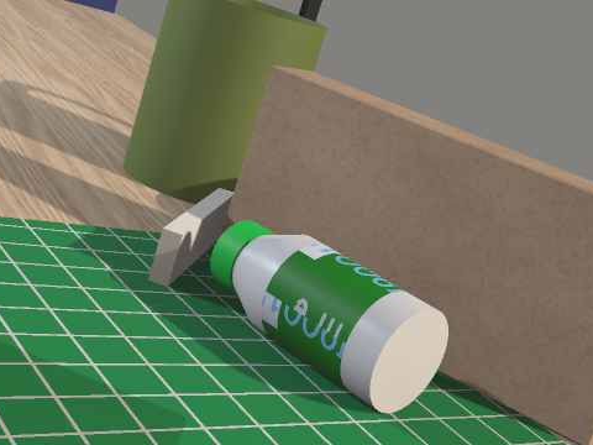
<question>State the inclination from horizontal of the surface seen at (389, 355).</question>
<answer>90°</answer>
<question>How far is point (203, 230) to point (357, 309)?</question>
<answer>124 mm</answer>
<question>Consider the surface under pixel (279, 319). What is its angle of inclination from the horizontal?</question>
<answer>75°</answer>
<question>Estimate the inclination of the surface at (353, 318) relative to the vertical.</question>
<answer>29°</answer>
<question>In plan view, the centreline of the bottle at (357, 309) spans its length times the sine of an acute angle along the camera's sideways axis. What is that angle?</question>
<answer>49°</answer>
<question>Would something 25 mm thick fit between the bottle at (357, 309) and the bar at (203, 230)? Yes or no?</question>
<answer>no</answer>
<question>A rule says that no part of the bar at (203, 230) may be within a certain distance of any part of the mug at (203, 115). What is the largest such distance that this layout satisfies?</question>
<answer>46 mm</answer>
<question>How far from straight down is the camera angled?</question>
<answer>76°</answer>
